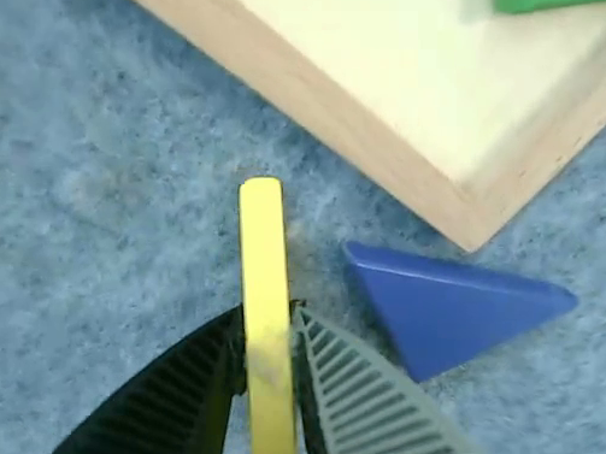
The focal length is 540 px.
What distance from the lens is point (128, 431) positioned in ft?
0.29

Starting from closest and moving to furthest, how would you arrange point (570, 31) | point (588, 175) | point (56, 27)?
point (56, 27) < point (570, 31) < point (588, 175)

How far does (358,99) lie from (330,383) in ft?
0.18

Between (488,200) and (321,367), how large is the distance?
53 mm

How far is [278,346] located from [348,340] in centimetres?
1.6

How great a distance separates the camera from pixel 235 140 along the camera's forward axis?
10.9cm

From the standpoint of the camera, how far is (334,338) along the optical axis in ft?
0.36

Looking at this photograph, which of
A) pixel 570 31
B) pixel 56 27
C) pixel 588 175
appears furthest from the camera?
pixel 588 175

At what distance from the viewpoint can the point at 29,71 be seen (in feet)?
0.31

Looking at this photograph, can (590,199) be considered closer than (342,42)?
No

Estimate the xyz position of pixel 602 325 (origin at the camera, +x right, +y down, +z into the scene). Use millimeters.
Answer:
(88, 29, 163)

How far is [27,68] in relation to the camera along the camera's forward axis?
3.70 inches

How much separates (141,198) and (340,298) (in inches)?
2.14

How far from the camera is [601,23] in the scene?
0.11m

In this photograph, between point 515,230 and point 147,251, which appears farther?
point 515,230

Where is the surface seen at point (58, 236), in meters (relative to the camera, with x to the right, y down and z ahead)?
(-0.050, 0.002, 0.110)

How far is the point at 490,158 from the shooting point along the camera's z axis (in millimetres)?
119

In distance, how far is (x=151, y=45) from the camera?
3.82 inches

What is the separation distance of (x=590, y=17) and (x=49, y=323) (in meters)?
0.13

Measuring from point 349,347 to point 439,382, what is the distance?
0.06m

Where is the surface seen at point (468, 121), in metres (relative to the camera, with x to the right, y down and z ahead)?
(0.035, -0.022, 0.117)

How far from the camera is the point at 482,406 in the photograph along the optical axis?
0.17m
